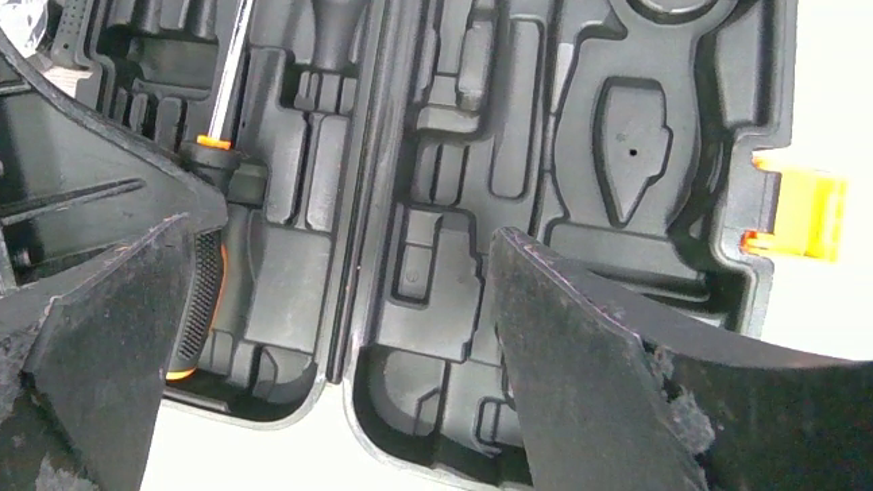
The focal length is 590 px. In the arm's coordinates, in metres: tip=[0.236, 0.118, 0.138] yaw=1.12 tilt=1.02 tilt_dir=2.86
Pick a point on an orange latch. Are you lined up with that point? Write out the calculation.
Orange latch: at (800, 215)
Going straight down, the gripper lands at: (404, 236)
Offset right in the image ≈ 0.154 m
Offset up in the image ≈ 0.009 m
Image right, in the arm's axes = (cos(yaw), sin(yaw)) = (cos(1.12), sin(1.12)) = (0.436, 0.900)
Image up, in the arm's axes = (-sin(yaw), cos(yaw)) = (-0.900, 0.436)
Move = offset right × image right + offset up × image up = 0.154 × (0.436, 0.900) + 0.009 × (-0.900, 0.436) = (0.059, 0.143) m
Goal = tip + move = (0.236, 0.118) + (0.059, 0.143) = (0.295, 0.261) m
Distance to move = √(0.059² + 0.143²) = 0.155 m
Lined up (within 0.02 m)? 0.155 ≥ 0.02, so no
